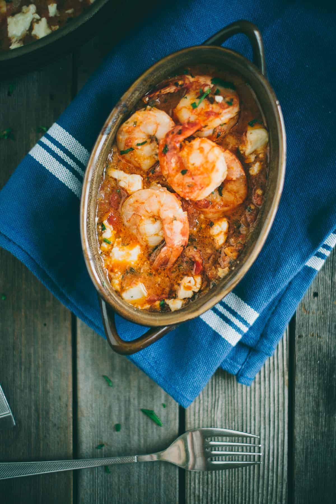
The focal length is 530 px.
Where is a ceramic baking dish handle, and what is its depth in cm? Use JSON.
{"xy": [130, 344], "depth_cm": 30.5}
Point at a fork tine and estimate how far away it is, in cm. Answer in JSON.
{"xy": [224, 433], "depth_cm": 37.2}
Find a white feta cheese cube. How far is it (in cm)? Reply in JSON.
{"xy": [21, 22], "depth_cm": 36.4}
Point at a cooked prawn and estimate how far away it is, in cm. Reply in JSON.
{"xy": [204, 103], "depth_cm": 31.3}
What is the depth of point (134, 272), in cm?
33.0
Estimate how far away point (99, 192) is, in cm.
33.3
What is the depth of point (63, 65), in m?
0.382
